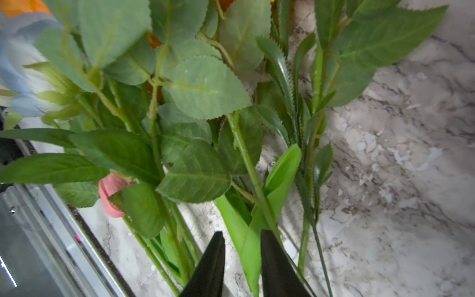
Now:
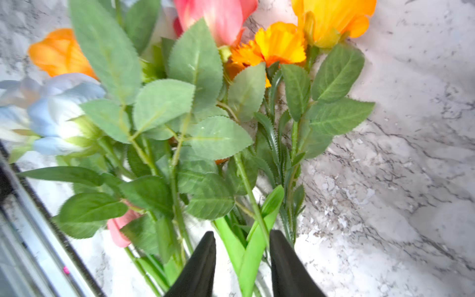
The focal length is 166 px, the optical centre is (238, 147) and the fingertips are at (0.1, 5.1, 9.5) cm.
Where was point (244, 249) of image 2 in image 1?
[246, 226]
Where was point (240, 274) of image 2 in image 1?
[243, 255]
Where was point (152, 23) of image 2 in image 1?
out of view
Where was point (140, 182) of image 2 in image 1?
[101, 134]
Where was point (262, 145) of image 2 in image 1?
[272, 90]
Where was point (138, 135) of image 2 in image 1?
[95, 73]
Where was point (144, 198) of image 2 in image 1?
[111, 156]
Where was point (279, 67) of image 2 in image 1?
out of view
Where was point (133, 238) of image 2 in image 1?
[123, 208]
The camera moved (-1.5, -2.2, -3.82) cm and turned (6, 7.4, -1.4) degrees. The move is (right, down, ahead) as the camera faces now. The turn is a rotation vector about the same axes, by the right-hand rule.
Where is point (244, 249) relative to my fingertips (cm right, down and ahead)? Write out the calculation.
Match in image 1: (246, 226)
Lens distortion: small
With the camera's turn undone = (246, 226) rotated by (-6, -7.4, 1.4) degrees = (222, 249)
Parallax in x = 222 - 244 = -22 px
Pixels from centre = 222 - 238 = -16 px
Depth = (focal length * move right - pixels from centre * move ahead) / parallax = (166 * (-1.5) - (-16) * (-3.82)) / (-22) = (-249 - 61.12) / (-22) = -310.12 / (-22) = 14.1 cm
Right of the camera ~ 0.5 cm
Down from the camera ~ 8.1 cm
Offset = (right, down, depth) - fingertips = (0.5, 8.1, 14.1) - (0.1, 5.1, 9.5) = (0.4, 3.0, 4.6) cm
Between the fingers? no
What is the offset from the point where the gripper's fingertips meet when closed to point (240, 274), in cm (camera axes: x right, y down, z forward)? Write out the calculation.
Match in image 1: (243, 255)
Lens distortion: small
With the camera's turn undone = (243, 255) rotated by (-6, -7.4, 1.4) degrees = (218, 282)
Parallax in x = 218 - 240 = -22 px
Pixels from centre = 218 - 238 = -20 px
Depth = (focal length * move right - pixels from centre * move ahead) / parallax = (166 * (-1.5) - (-20) * (-3.82)) / (-22) = (-249 - 76.4) / (-22) = -325.4 / (-22) = 14.8 cm
Right of the camera ~ 0.2 cm
Down from the camera ~ 10.6 cm
Offset = (right, down, depth) - fingertips = (0.2, 10.6, 14.8) - (0.1, 5.1, 9.5) = (0.1, 5.5, 5.3) cm
Between the fingers? no
